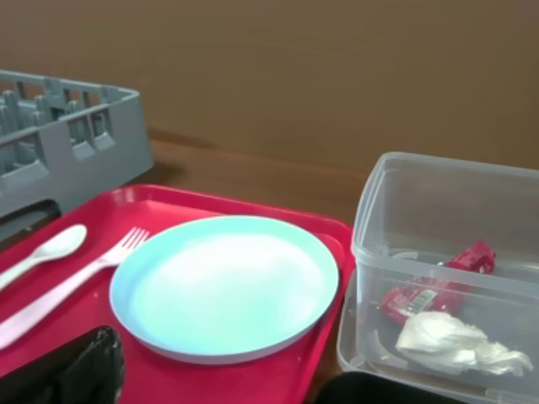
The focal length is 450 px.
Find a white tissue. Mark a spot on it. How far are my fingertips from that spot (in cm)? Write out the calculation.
Where the fingertips would meet: at (336, 348), depth ≈ 9.5 cm
White tissue: at (444, 344), depth ≈ 29.6 cm
Forward = object depth - fingertip depth = 29.6 - 9.5 = 20.1 cm
Right of the fingertips ≈ 7.1 cm
Down from the fingertips ≈ 7.1 cm
Straight-line distance = √(forward² + right² + down²) = √(20.1² + 7.1² + 7.1²) = 22.5 cm
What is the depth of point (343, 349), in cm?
32.8
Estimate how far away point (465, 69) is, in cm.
55.4
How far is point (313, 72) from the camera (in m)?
0.604
